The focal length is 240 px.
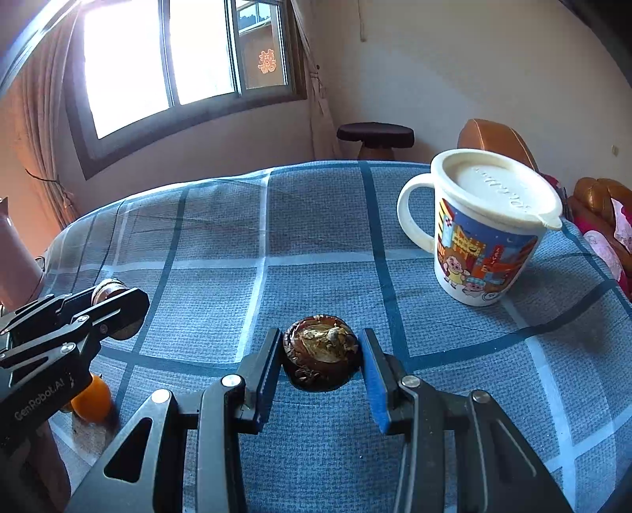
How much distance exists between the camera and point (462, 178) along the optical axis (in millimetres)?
133

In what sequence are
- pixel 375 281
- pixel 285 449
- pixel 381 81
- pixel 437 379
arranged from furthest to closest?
pixel 381 81
pixel 375 281
pixel 437 379
pixel 285 449

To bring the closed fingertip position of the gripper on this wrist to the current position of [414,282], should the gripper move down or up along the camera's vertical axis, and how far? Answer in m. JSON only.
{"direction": "up", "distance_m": 0.028}

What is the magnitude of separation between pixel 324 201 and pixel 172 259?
0.166 meters

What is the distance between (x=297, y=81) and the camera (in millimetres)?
1607

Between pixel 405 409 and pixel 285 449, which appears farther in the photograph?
pixel 285 449

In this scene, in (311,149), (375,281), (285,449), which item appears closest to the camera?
(285,449)

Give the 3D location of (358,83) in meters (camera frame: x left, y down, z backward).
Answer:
(-0.366, -1.723, -1.697)

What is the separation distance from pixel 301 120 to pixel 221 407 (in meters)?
2.231

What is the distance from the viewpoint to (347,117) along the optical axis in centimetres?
198.6

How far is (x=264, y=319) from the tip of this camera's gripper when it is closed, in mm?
57

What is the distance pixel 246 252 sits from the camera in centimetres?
22.0

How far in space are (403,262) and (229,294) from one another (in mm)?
152

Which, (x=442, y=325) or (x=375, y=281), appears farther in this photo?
(x=375, y=281)

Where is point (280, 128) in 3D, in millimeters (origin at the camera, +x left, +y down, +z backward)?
(305, -1137, -1672)

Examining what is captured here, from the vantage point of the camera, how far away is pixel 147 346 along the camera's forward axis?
157 mm

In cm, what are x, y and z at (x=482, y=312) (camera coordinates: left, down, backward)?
(-12.8, 3.2, -15.7)

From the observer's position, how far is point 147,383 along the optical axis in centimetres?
13.3

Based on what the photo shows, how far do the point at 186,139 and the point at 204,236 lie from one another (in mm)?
1267

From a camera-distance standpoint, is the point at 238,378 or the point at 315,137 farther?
the point at 315,137

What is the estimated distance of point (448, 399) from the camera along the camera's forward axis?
68mm

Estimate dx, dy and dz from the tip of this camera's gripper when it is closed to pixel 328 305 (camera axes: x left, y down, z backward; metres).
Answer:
(-0.006, -0.011, -0.050)

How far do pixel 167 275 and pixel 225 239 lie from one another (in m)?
0.071

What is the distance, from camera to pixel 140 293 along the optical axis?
11.5 cm

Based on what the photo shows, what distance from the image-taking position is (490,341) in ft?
0.448

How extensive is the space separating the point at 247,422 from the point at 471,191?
6.32 inches

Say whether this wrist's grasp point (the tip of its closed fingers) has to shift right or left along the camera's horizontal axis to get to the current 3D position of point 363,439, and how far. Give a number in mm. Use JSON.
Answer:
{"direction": "right", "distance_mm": 23}
